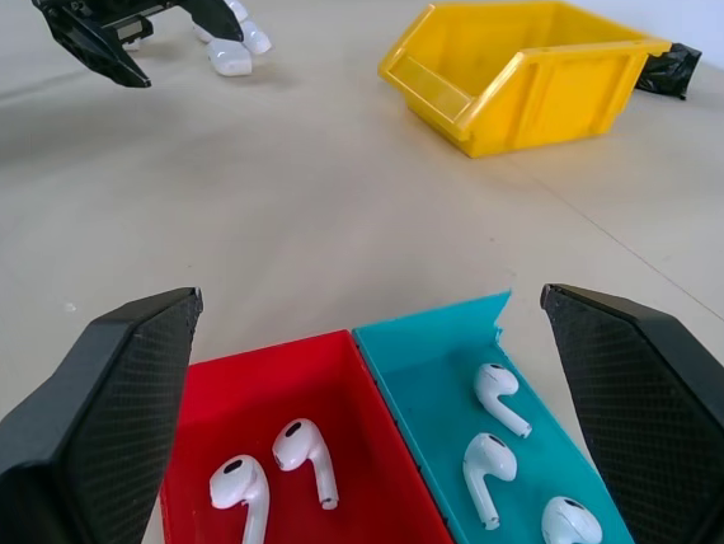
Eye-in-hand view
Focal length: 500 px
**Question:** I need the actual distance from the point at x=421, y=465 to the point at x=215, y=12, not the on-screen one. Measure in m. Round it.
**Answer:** 0.33 m.

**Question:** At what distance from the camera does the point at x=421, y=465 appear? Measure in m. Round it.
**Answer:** 0.16 m.

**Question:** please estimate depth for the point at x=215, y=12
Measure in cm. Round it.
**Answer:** 35 cm.

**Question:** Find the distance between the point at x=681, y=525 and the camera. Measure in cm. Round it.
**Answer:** 6 cm.

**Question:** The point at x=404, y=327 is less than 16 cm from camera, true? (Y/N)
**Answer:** N.

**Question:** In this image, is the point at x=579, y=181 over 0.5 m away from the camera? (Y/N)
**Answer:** N.

